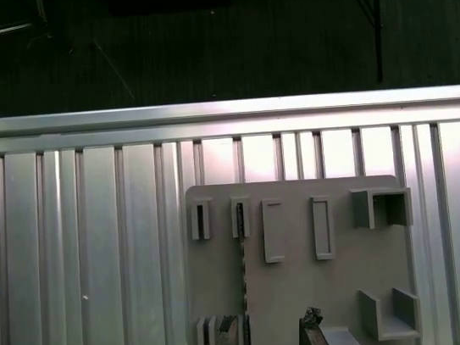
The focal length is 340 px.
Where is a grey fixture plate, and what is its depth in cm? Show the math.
Position in the image: (308, 257)
Opposite edges: (190, 286), (409, 273)
Span in pixels = sqrt((409 - 190)^2 + (286 - 273)^2) = 219 px
True span ≈ 21.0 cm
Distance = focal length * true span / span in pixels = 340 * 21.0 / 219 = 32.6 cm
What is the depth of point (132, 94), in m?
1.137
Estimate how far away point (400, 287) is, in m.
0.318
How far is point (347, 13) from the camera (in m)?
1.169
